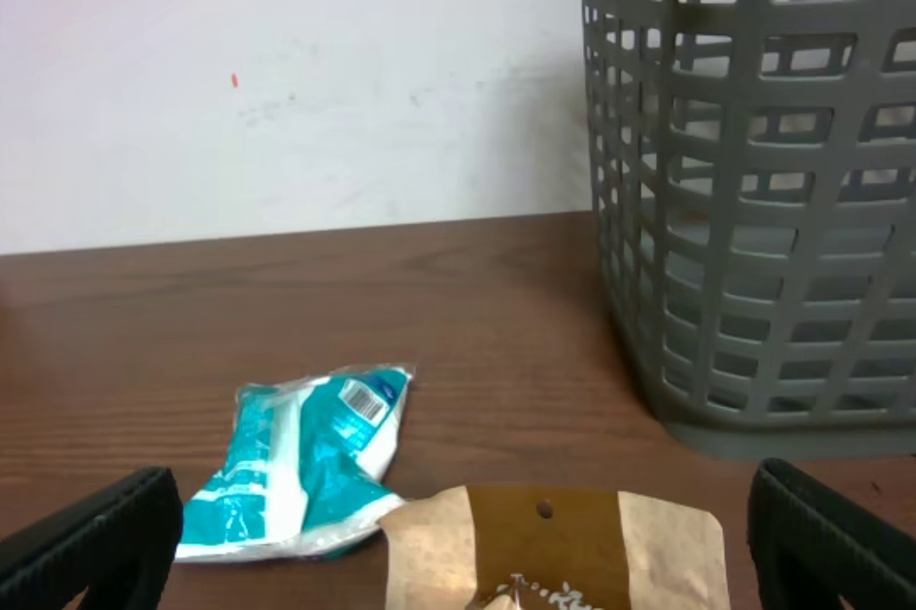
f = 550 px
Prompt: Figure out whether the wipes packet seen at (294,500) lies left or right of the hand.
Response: left

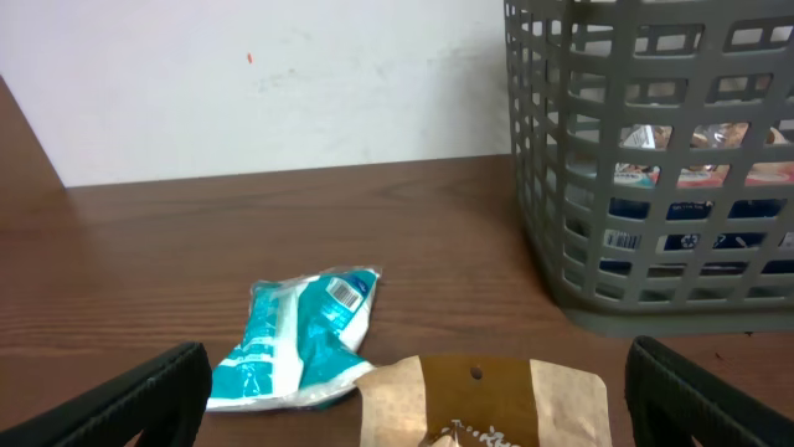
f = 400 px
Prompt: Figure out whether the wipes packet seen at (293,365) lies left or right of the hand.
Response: left

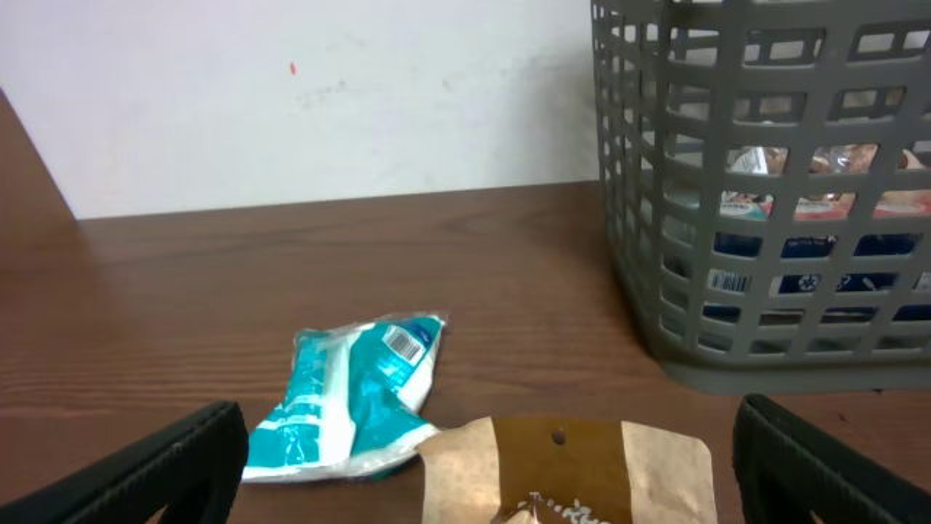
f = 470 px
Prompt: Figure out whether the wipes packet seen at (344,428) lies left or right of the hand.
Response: left

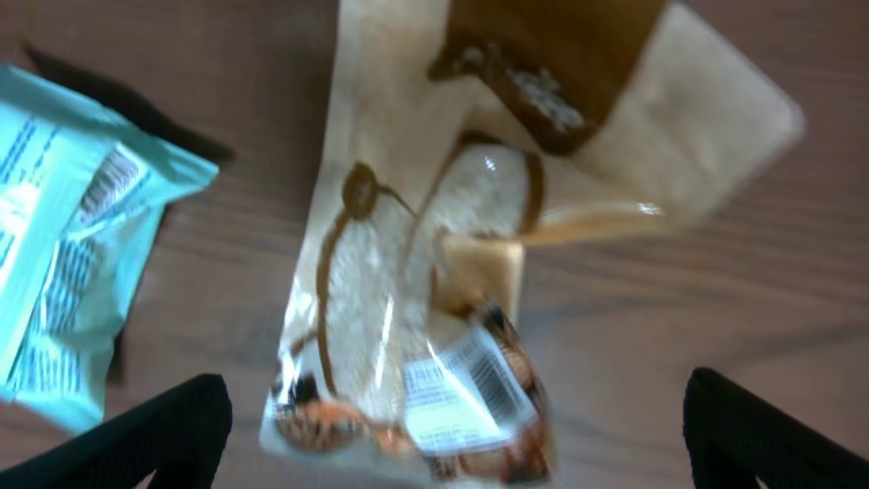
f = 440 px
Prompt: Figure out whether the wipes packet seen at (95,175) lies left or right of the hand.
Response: left

